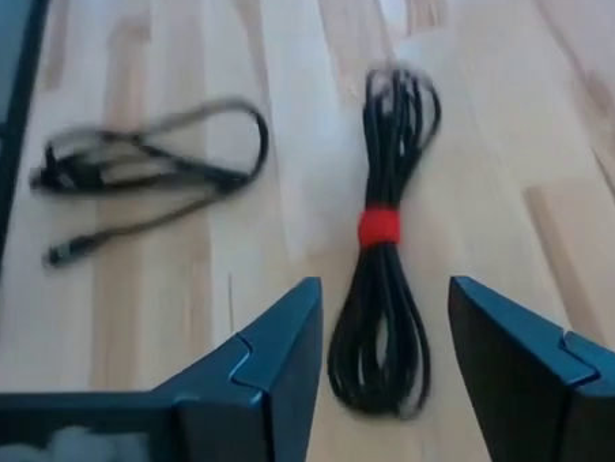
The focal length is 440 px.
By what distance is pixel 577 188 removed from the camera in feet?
0.71

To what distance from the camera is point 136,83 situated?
336 mm

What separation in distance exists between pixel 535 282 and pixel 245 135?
19.2cm

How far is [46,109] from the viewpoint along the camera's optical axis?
0.35 meters

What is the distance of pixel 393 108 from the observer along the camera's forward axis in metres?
0.25

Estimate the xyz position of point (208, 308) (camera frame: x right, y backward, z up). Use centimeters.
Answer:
(-5.3, -24.9, -4.2)

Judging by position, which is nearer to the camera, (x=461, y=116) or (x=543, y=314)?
(x=543, y=314)

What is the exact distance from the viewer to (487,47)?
0.27 metres

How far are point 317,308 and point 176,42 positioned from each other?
313 mm

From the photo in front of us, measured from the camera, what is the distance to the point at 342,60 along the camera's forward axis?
0.961 feet

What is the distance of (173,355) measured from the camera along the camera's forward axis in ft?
0.80

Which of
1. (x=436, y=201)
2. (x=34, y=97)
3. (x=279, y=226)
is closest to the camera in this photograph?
(x=436, y=201)

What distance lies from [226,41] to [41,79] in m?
0.15

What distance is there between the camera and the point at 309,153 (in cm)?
27.1

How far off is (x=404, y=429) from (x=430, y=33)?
0.783ft

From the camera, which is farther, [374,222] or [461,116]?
[461,116]

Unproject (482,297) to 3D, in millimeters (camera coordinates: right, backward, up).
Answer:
(36, -88, -14)
